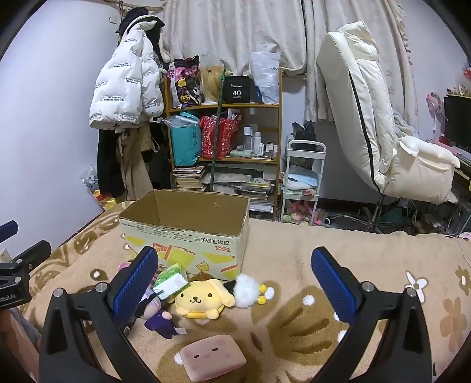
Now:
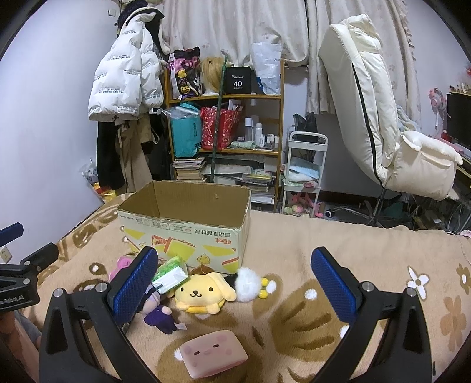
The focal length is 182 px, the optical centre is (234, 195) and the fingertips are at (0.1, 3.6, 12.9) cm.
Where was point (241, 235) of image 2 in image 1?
[240, 242]
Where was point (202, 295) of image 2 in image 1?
[202, 301]
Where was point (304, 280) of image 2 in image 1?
[302, 286]
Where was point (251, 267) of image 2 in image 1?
[249, 274]
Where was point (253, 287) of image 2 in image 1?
[251, 293]
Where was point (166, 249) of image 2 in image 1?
[166, 256]
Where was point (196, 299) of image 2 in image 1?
[195, 305]
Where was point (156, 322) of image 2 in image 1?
[156, 327]
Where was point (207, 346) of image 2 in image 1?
[206, 349]
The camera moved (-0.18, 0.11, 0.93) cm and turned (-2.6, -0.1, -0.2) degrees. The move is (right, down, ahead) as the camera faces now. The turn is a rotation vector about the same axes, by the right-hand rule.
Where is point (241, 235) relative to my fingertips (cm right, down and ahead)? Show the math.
Match in image 1: (240, 242)
Lens distortion: small
With the camera's turn undone = (240, 242) rotated by (2.6, 0.1, 0.2) degrees = (240, 233)
Disparity in y = 233 - 235 = -2 px, too small to triangulate
Estimated depth ≈ 27.6 cm
Right of the camera = (x - centre x) * depth / focal length = (241 - 234) * 27.6 / 182 = 1.1 cm
Down from the camera = (y - centre y) * depth / focal length = (235 - 195) * 27.6 / 182 = 6.1 cm
From the fingertips = (right, down, depth) - fingertips = (1.1, 6.1, 27.6) - (0.1, 3.6, 12.9) = (1.0, 2.5, 14.7) cm
Between the fingers? no
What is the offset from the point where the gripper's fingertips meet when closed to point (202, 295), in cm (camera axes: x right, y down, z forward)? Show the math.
Match in image 1: (202, 301)
Lens distortion: too large to triangulate
Estimated depth ≈ 23.8 cm
Right of the camera ≈ -4.8 cm
Down from the camera ≈ 14.8 cm
From the fingertips = (right, down, depth) - fingertips = (-4.8, 14.8, 23.8) - (0.1, 3.6, 12.9) = (-4.9, 11.2, 10.9) cm
Between the fingers? no
